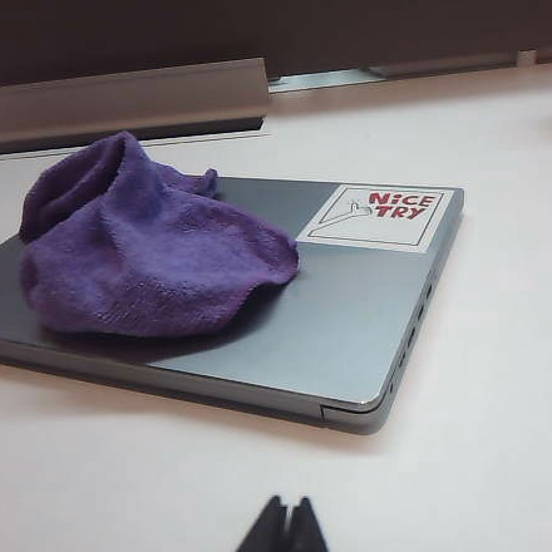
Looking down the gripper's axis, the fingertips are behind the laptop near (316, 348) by 0.174 meters.
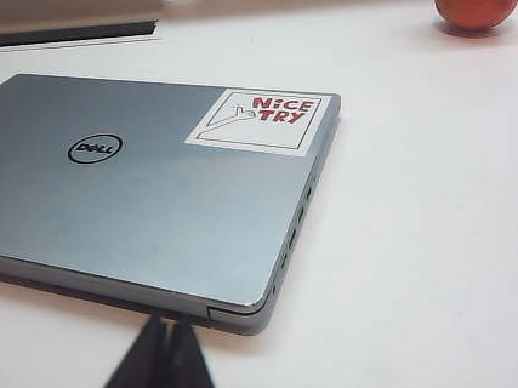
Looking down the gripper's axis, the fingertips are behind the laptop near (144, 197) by 0.210 meters.
